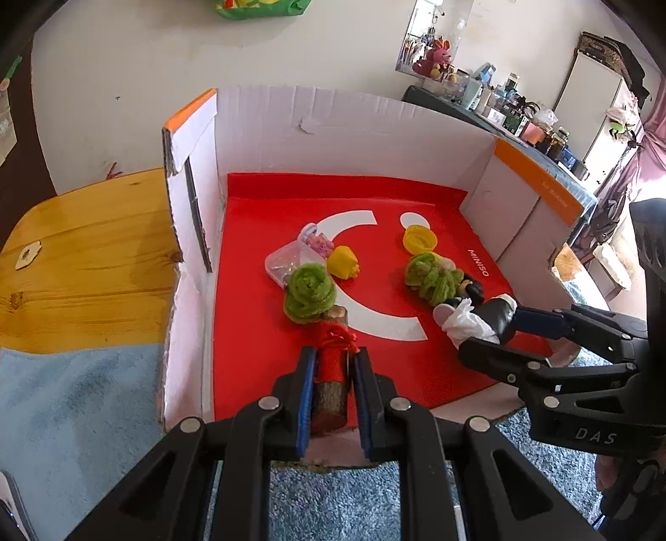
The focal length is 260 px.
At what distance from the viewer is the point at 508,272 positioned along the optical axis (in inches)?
8.83

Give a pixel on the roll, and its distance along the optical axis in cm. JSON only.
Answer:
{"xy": [485, 314], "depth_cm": 14.4}

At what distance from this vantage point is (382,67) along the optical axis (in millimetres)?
911

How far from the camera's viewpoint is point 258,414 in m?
0.067

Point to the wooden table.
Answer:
(89, 248)

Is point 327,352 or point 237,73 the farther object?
point 237,73

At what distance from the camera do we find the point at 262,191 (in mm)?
225

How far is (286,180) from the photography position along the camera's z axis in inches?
8.80

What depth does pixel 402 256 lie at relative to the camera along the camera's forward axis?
0.709 ft

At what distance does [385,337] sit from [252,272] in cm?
10.1

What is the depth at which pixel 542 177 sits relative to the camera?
170mm

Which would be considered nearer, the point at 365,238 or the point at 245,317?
the point at 245,317

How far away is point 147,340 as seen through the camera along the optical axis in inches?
5.31

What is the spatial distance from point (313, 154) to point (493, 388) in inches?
9.08

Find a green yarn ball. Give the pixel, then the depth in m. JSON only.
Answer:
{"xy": [310, 290], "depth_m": 0.136}

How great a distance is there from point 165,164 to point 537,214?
0.278 m

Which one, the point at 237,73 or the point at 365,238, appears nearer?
the point at 365,238

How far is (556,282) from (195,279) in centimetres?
28.0

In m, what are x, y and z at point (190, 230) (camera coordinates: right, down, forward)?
(-0.083, -0.025, 0.136)

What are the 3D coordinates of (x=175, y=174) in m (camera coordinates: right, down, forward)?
(-0.067, -0.042, 0.092)
